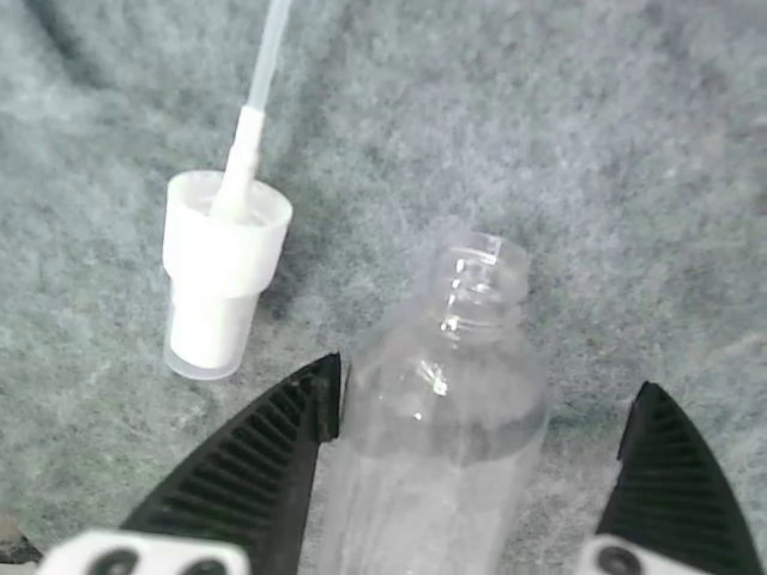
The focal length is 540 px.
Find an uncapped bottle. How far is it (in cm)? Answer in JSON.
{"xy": [450, 397], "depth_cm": 14.0}
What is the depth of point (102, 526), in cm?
16.7
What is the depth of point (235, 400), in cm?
14.4
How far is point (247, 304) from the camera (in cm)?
11.7
